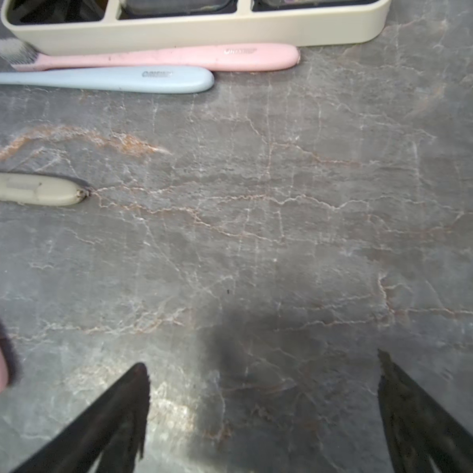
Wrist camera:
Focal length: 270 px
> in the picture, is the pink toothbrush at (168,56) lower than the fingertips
no
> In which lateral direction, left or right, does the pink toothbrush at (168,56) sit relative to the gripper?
left
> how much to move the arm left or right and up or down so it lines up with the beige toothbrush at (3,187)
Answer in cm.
left by 14.6 cm; up by 4.1 cm
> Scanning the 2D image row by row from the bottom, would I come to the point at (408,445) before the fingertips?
yes
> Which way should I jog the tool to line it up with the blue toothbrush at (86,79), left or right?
left
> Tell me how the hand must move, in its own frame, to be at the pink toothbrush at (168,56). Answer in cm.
left by 5.6 cm; up by 10.3 cm; forward by 11.8 cm
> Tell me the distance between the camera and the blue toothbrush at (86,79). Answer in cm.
around 15.9 cm
